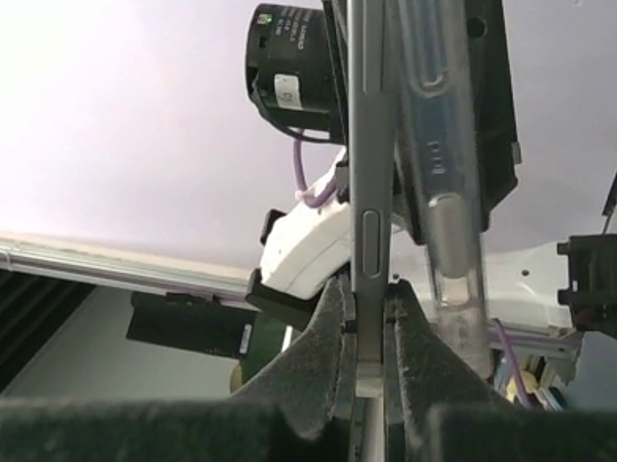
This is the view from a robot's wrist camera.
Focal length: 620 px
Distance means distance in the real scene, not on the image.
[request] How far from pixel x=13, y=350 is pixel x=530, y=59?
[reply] Around 351.7 cm, point to point.
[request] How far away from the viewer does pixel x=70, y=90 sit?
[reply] Maybe 84.5 cm.
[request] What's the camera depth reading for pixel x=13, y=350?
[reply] The camera is 358.3 cm from pixel x=13, y=350.
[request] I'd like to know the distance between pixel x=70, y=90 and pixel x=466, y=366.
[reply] The distance is about 85.0 cm.
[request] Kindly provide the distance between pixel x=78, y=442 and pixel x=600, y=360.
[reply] That's roughly 84.9 cm.
